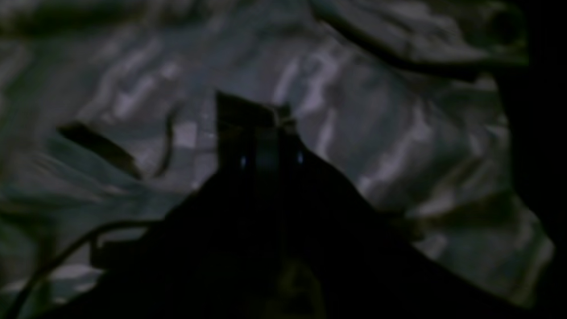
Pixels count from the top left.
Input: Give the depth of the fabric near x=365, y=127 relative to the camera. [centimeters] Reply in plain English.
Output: The distance between the lens and the fabric near x=365, y=127 is 18.9cm.
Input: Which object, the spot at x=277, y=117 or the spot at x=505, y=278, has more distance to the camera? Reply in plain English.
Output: Comparing the spot at x=505, y=278 and the spot at x=277, y=117, the more distant object is the spot at x=505, y=278.
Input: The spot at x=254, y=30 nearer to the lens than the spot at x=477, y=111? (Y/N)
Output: Y
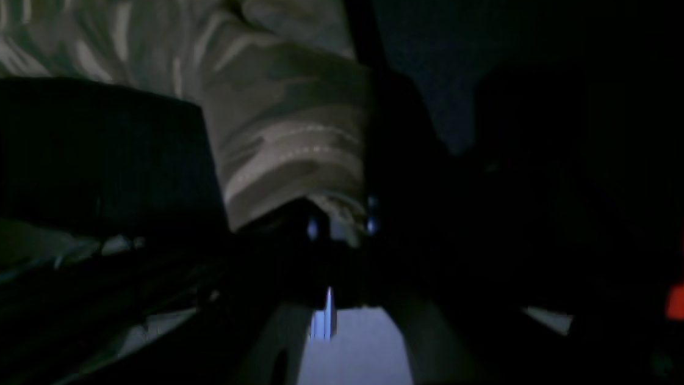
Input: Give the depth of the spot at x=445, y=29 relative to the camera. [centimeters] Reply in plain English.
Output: The distance between the lens and the spot at x=445, y=29 is 14.4cm.
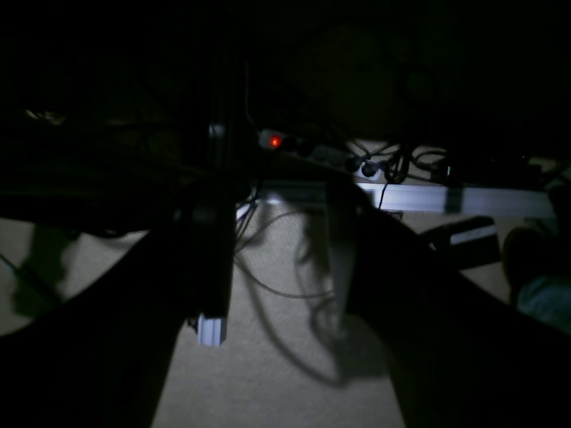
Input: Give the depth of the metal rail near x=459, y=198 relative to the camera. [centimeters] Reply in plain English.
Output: The distance between the lens and the metal rail near x=459, y=198 is 65.1cm.
